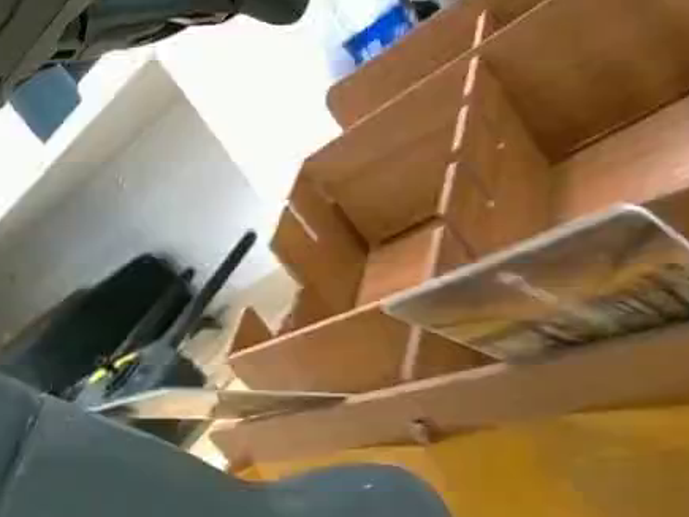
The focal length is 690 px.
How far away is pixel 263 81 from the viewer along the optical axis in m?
0.568

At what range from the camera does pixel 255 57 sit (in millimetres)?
568

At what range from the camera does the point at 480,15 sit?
0.240 metres

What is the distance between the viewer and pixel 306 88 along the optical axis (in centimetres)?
58.7

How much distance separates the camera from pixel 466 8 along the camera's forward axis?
0.794 feet

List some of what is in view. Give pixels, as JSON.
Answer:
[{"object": "printed card", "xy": [575, 284]}]

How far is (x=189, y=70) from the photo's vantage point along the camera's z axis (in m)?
0.536
